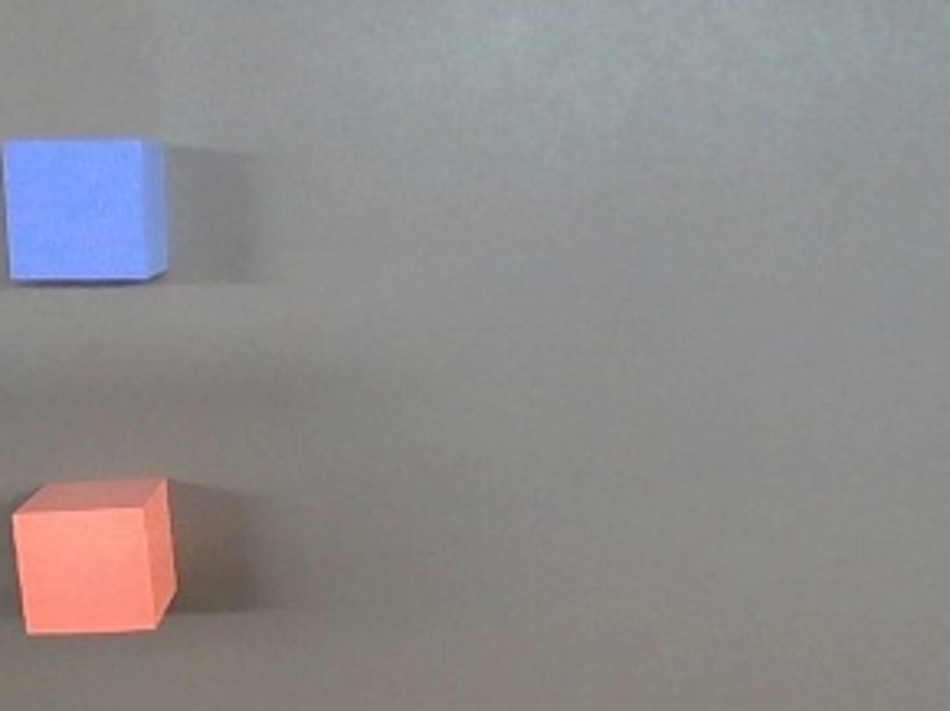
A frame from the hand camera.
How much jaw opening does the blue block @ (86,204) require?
68 mm
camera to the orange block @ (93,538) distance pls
590 mm
